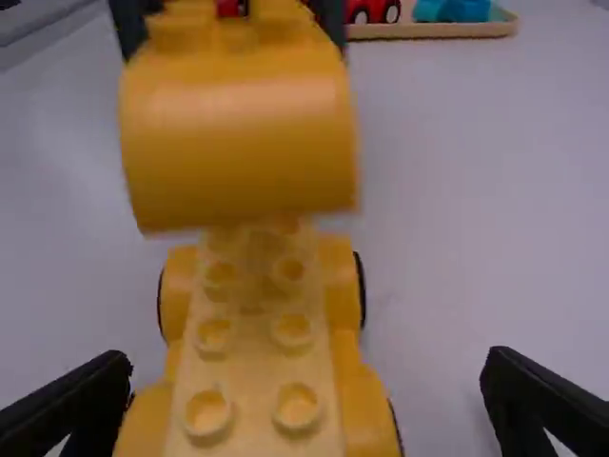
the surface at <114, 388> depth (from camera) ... 3.4 in
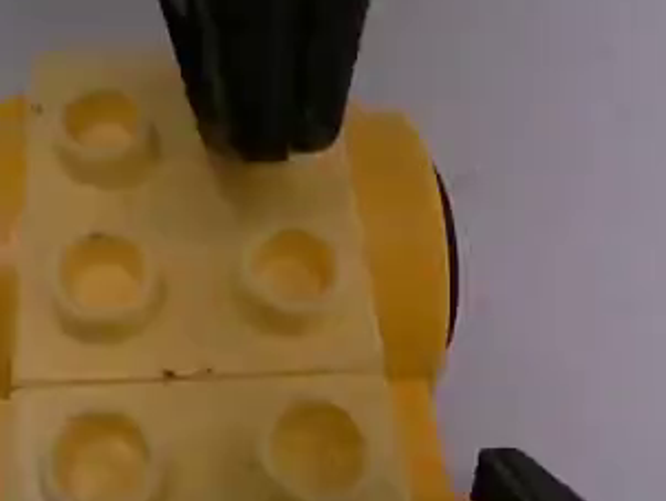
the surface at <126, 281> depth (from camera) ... 3.0 in
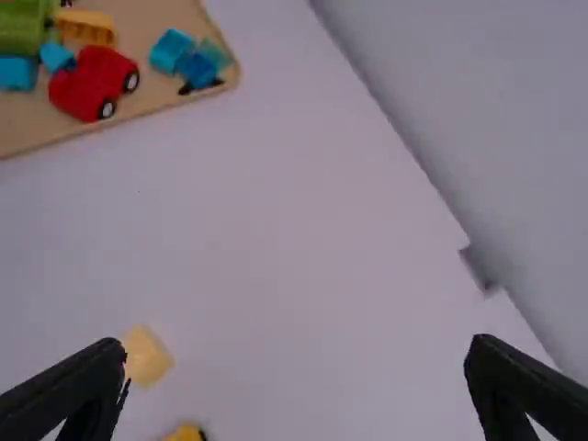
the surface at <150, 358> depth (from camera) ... 12.8 in
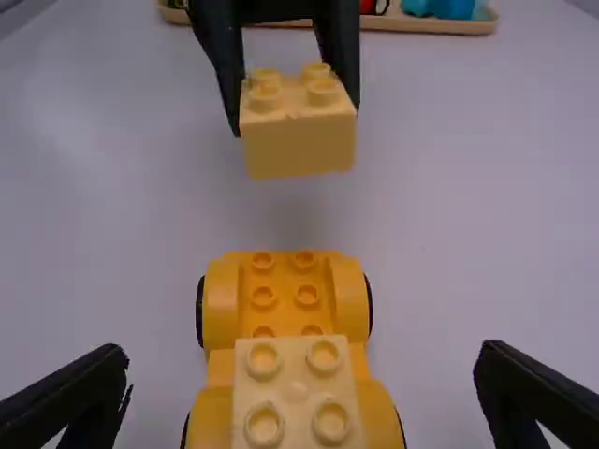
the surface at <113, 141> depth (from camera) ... 9.0 in
